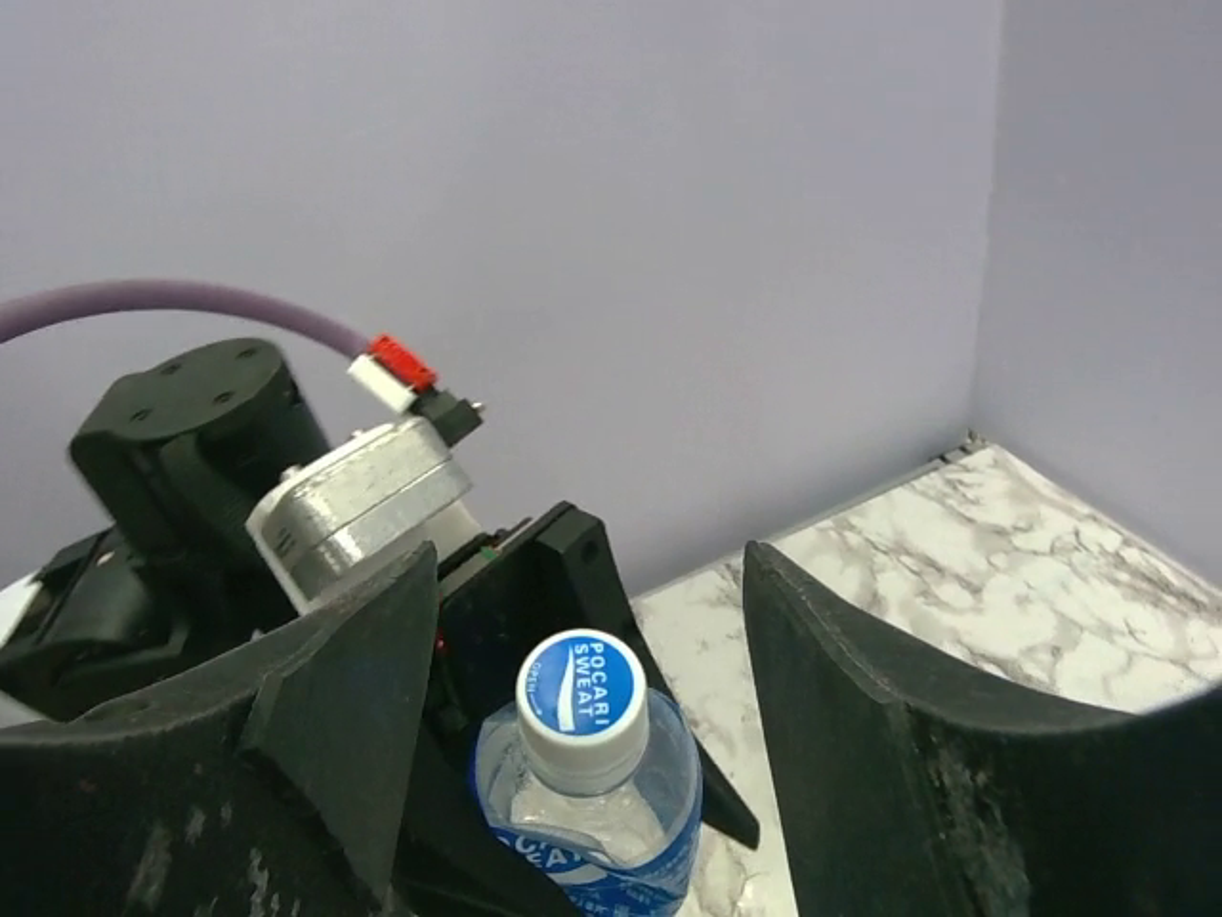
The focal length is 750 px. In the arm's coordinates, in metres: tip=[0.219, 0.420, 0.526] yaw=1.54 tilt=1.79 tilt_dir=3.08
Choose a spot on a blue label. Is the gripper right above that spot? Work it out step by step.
Blue label: at (579, 682)
Going straight down, the gripper lands at: (622, 684)
Offset right in the image ≈ -0.010 m
Offset up in the image ≈ 0.000 m
Image right, in the arm's axes = (cos(yaw), sin(yaw)) = (cos(1.54), sin(1.54)) = (0.031, 1.000)
Image up, in the arm's axes = (-sin(yaw), cos(yaw)) = (-1.000, 0.031)
Move = offset right × image right + offset up × image up = -0.010 × (0.031, 1.000) + 0.000 × (-1.000, 0.031) = (0.000, -0.010) m
Target = tip + move = (0.219, 0.420) + (0.000, -0.010) = (0.219, 0.410) m
Length of the move = √(0.000² + (-0.010)²) = 0.010 m
Lined up (within 0.02 m)? 0.010 < 0.02, so yes
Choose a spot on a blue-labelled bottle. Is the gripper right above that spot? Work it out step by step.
Blue-labelled bottle: at (587, 765)
Going straight down, the gripper lands at: (622, 684)
Offset right in the image ≈ -0.011 m
Offset up in the image ≈ -0.012 m
Image right, in the arm's axes = (cos(yaw), sin(yaw)) = (cos(1.54), sin(1.54)) = (0.031, 1.000)
Image up, in the arm's axes = (-sin(yaw), cos(yaw)) = (-1.000, 0.031)
Move = offset right × image right + offset up × image up = -0.011 × (0.031, 1.000) + (-0.012) × (-1.000, 0.031) = (0.012, -0.011) m
Target = tip + move = (0.219, 0.420) + (0.012, -0.011) = (0.231, 0.409) m
Length of the move = √(0.012² + (-0.011)²) = 0.016 m
Lined up (within 0.02 m)? 0.016 < 0.02, so yes
